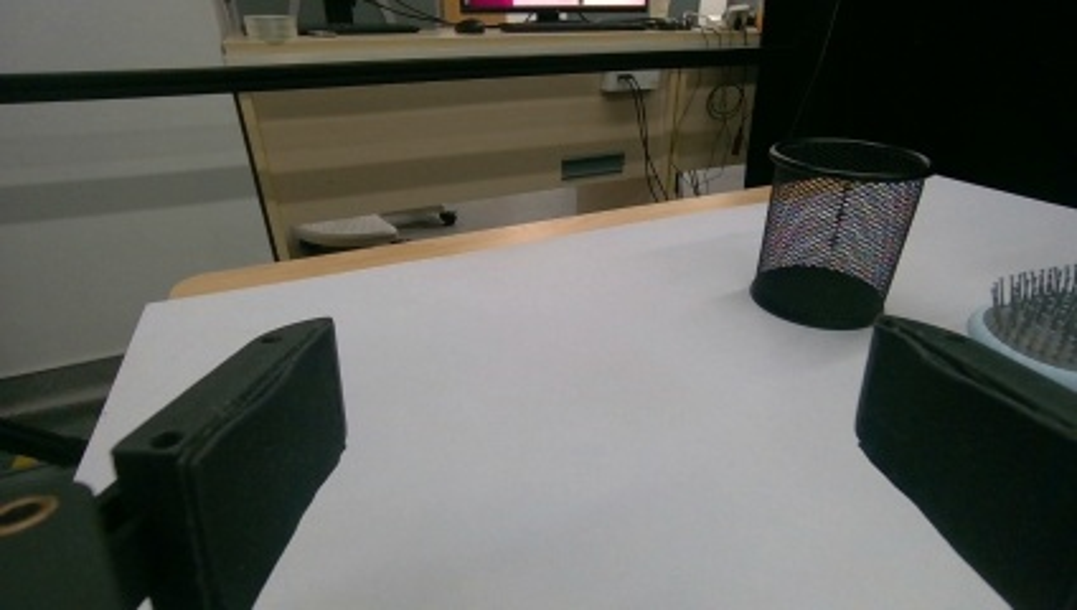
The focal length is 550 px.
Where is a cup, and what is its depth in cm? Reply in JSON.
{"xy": [847, 189], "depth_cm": 29.9}
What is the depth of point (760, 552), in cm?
19.9
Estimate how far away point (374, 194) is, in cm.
144.5
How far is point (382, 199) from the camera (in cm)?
146.1
